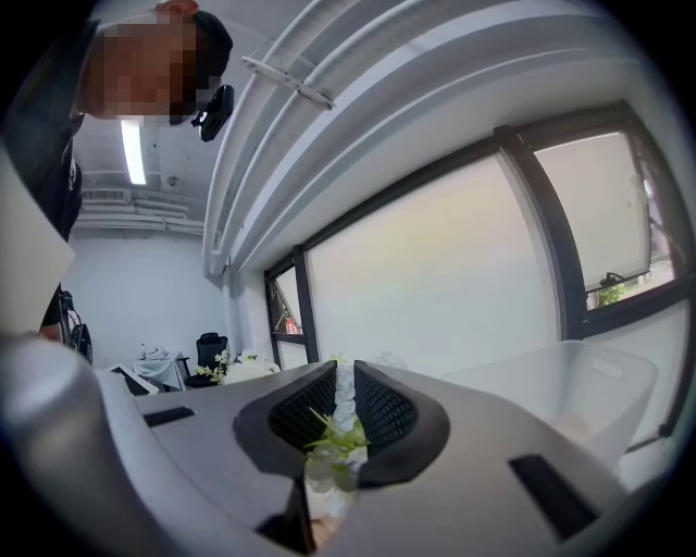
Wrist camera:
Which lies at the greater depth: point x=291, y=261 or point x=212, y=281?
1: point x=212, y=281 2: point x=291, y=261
1
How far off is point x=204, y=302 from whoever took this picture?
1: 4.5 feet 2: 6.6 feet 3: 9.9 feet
2
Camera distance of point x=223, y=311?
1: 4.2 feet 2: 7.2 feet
2
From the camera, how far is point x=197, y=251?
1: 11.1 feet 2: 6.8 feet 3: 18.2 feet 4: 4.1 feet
2
